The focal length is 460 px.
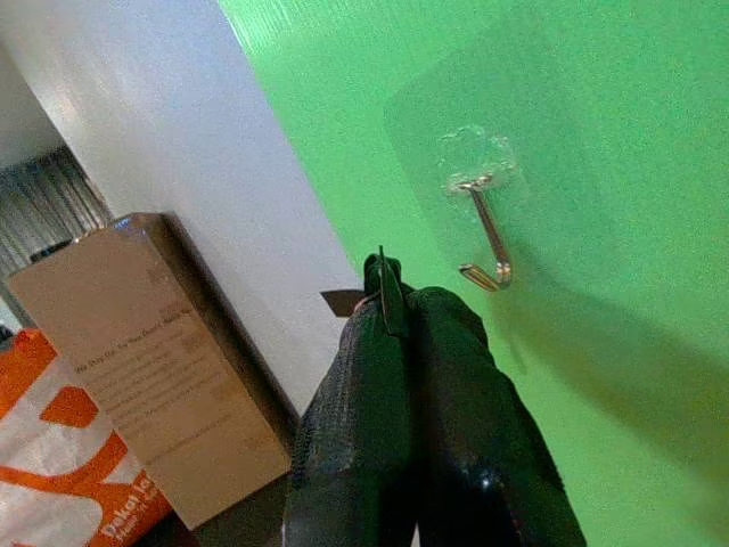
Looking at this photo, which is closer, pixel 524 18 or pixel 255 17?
pixel 524 18

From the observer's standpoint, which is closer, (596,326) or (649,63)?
(649,63)

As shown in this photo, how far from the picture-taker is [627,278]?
9.0cm

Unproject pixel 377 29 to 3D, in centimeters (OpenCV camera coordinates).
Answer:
(0.4, -5.9, 10.9)

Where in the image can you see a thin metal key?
(382, 280)

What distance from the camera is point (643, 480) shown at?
0.114 m

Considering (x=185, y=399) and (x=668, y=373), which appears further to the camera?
(x=185, y=399)

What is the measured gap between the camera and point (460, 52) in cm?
9.3

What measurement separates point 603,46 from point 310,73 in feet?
0.315

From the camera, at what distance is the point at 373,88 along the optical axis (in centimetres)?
12.2

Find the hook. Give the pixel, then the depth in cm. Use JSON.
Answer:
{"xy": [491, 230], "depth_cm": 11.2}

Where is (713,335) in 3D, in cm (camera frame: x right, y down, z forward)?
(6.3, 1.1, 8.2)

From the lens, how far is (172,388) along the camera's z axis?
1.855ft

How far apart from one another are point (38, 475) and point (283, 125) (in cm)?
63.5

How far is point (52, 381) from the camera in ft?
1.941

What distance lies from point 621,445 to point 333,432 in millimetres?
89

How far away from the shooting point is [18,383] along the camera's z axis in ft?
1.885

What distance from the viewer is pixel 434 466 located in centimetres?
6.0

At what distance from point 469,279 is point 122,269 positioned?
0.521 meters
